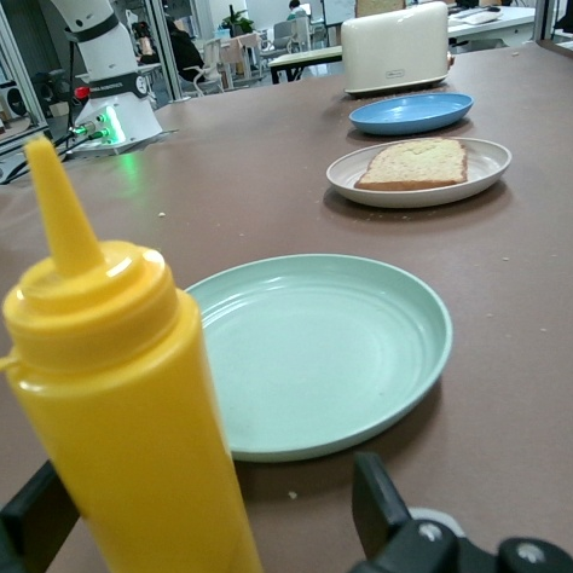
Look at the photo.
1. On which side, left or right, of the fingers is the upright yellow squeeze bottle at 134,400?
Left
